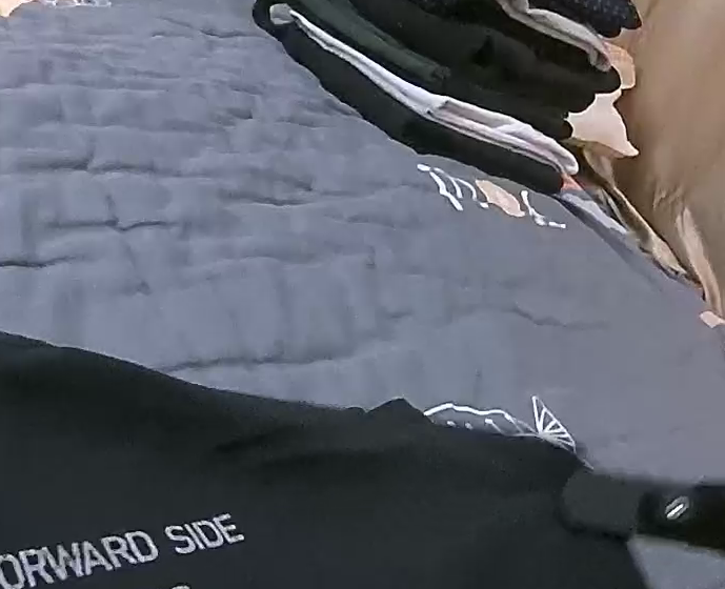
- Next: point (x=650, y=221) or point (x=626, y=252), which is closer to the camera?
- point (x=626, y=252)
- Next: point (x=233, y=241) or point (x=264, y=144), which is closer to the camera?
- point (x=233, y=241)
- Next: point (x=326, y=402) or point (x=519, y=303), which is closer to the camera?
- point (x=326, y=402)
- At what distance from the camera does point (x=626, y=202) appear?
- 1579 mm
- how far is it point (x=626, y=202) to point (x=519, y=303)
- 1148 mm
